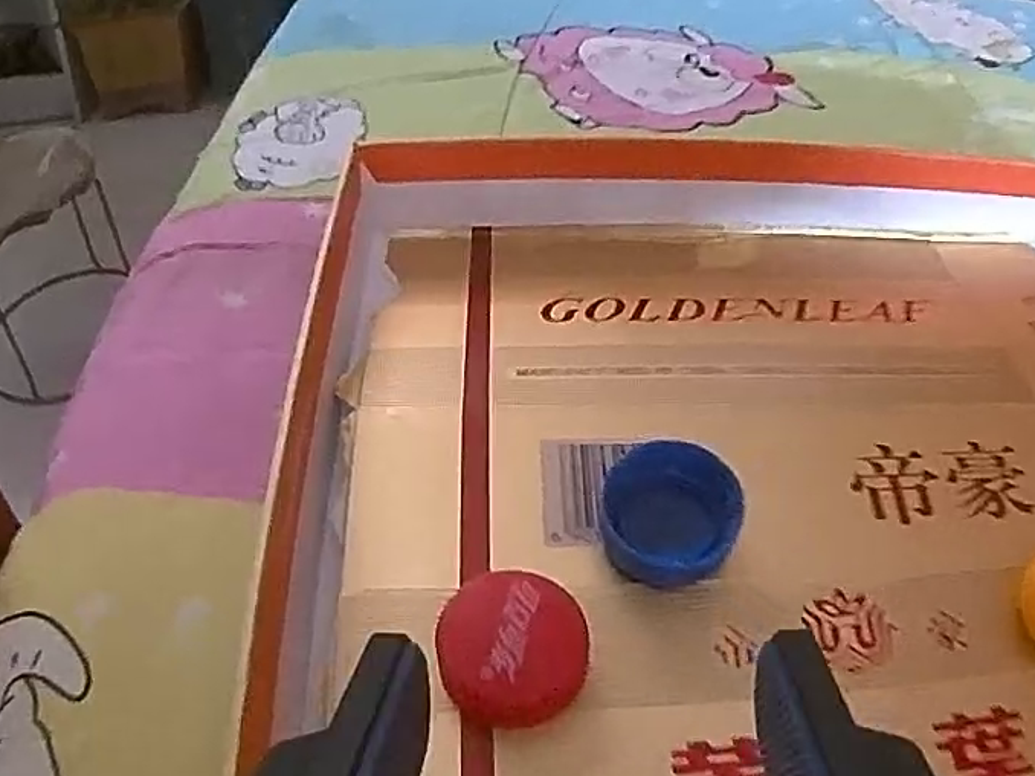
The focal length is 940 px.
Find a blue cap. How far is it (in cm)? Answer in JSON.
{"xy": [672, 510], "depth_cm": 19.8}
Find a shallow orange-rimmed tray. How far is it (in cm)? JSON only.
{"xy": [312, 419], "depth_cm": 20.2}
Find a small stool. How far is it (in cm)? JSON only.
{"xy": [31, 202], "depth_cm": 96.1}
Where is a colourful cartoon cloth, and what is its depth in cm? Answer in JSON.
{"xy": [699, 78], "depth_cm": 38.2}
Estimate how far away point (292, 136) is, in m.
0.33
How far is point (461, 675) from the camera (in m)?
0.17
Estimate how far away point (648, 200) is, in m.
0.28
